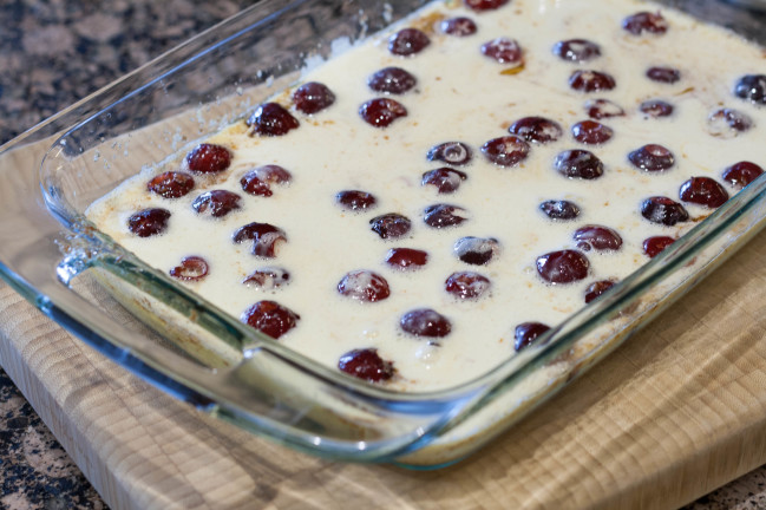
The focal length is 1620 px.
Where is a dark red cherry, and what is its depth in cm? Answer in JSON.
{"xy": [270, 318], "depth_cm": 64.9}
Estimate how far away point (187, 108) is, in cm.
77.3
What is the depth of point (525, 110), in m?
0.78
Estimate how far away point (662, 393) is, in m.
0.64
